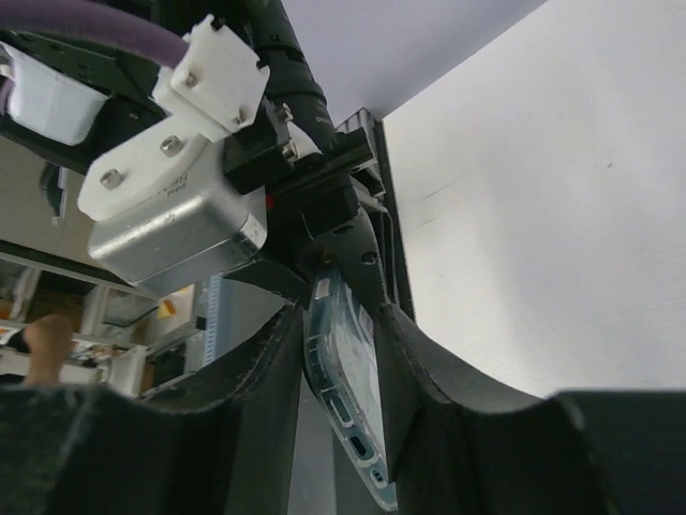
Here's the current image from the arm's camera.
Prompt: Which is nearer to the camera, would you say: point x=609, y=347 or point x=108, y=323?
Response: point x=609, y=347

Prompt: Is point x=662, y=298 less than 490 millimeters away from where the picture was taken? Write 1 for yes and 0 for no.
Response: 1

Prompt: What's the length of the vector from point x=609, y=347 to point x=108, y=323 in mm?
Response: 3258

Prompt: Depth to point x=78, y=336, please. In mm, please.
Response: 2359

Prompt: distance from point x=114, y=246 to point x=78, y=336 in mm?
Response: 2721

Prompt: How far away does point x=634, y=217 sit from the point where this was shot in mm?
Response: 412

